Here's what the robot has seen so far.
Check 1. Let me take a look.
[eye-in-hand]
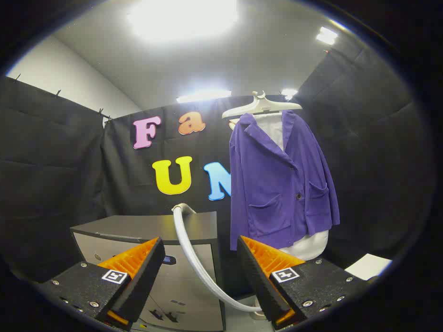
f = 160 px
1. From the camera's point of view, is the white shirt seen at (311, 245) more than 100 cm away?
no
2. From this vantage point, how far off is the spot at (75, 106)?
around 75.3 cm
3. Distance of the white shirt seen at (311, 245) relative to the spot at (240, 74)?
around 286.1 cm
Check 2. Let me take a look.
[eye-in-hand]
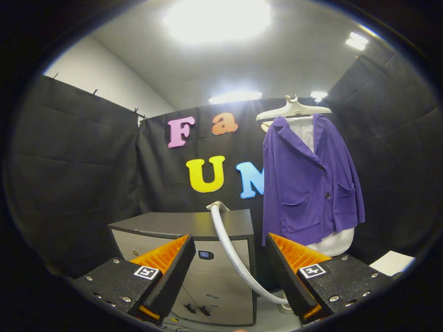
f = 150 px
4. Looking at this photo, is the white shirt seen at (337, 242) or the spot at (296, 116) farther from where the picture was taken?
the spot at (296, 116)
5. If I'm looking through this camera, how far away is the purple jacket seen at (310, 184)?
around 48.8 cm
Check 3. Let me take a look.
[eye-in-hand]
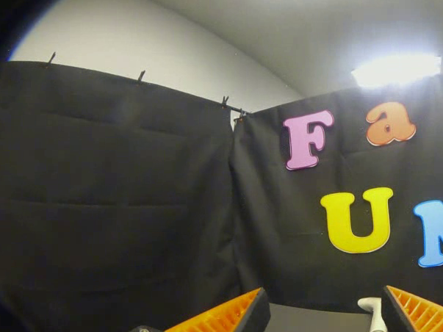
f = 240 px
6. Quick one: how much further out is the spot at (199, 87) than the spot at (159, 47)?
around 22.5 cm
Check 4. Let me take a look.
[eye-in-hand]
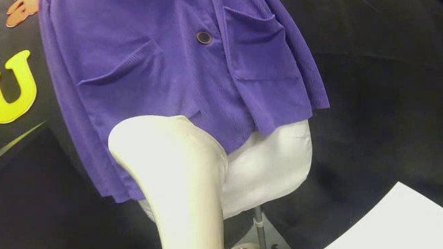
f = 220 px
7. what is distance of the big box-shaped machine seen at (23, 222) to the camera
around 15.0 cm
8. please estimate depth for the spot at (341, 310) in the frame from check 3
around 73.6 cm
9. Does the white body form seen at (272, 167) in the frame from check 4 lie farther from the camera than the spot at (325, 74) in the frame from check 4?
no
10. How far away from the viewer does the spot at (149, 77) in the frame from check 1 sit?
around 185.7 cm
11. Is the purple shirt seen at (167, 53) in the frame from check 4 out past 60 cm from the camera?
no
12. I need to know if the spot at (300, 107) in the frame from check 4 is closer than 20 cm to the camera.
no
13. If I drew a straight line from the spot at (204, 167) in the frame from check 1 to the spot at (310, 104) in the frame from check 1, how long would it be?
around 105.7 cm
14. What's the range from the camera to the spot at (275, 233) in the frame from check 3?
around 102.8 cm
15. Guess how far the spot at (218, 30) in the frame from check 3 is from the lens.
around 183.2 cm
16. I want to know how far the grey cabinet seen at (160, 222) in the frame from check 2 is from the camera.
around 48.3 cm
